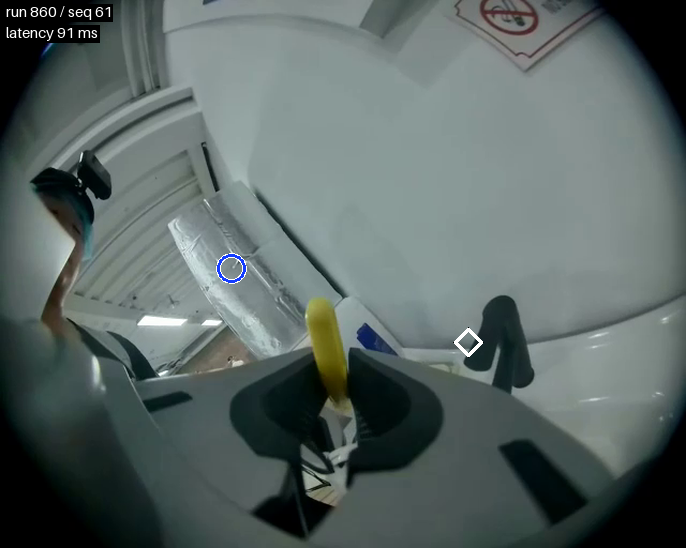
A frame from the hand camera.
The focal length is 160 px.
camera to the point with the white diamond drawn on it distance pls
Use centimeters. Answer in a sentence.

The point with the white diamond drawn on it lies at roughly 31.2 cm from the camera.

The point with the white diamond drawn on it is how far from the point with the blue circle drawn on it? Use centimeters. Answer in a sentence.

The segment joining the point with the blue circle drawn on it and the point with the white diamond drawn on it has a length of 72.7 cm.

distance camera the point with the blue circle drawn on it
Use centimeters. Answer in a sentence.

The camera is separated from the point with the blue circle drawn on it by 49.1 cm.

